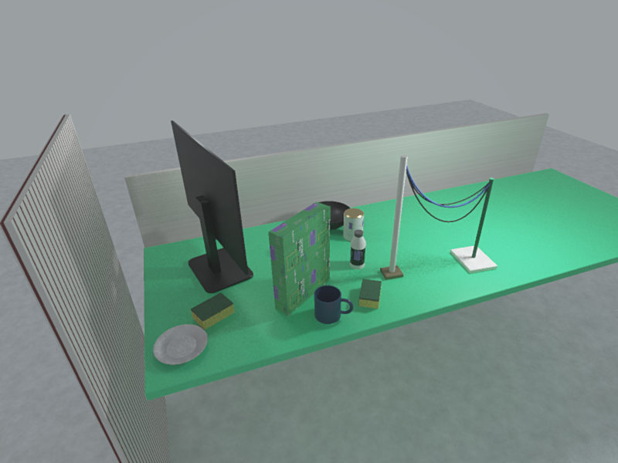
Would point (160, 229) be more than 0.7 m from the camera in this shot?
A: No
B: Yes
B
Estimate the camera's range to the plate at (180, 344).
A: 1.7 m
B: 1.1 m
B
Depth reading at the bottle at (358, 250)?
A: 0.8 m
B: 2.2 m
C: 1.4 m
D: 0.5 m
C
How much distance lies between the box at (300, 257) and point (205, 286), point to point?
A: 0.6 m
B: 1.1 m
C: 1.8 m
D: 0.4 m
D
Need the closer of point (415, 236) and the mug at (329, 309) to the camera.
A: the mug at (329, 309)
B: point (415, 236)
A
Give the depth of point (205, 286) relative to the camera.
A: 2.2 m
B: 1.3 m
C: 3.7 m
B
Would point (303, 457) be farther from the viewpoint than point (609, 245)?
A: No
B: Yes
B
